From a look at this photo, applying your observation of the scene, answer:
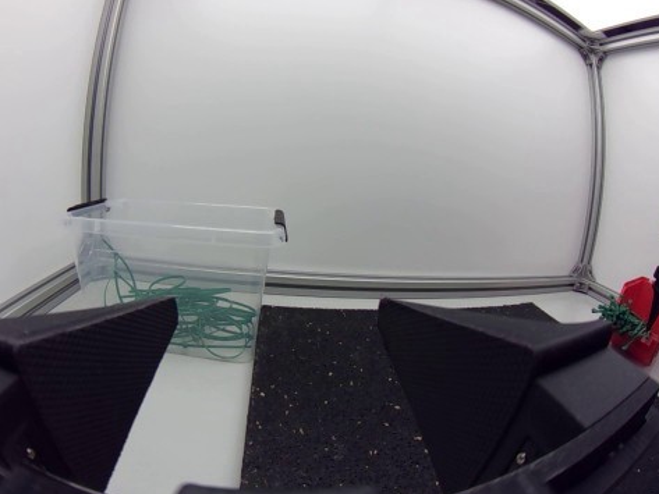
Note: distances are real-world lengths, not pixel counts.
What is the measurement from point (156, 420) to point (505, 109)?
877 millimetres

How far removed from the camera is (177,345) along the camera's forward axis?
35.2 cm

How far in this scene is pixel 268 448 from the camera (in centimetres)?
23.3

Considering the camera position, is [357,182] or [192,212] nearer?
[192,212]

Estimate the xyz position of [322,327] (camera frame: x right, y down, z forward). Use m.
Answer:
(-0.008, 0.123, 0.470)

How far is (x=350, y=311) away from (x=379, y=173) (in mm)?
282

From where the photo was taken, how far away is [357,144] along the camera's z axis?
607 millimetres

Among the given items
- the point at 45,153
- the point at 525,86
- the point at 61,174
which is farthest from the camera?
the point at 525,86

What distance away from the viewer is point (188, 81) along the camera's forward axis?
1.700ft

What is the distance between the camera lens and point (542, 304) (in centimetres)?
66.2

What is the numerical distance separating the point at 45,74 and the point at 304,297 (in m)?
0.635

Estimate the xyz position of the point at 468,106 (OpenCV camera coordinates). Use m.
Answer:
(0.330, -0.308, 0.622)

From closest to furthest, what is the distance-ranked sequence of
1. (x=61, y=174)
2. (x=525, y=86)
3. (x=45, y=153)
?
(x=45, y=153) < (x=61, y=174) < (x=525, y=86)

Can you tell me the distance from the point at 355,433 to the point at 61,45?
71.6 centimetres

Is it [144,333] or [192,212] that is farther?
[192,212]

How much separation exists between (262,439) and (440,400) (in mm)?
232

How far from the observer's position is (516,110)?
2.110 feet

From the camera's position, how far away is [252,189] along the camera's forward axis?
59.7 cm

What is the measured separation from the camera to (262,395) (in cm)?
30.2

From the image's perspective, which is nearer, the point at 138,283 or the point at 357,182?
the point at 138,283

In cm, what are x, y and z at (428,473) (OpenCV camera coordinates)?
(9.6, 19.8, 21.6)

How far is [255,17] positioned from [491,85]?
1.828 ft

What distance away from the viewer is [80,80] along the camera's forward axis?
400mm
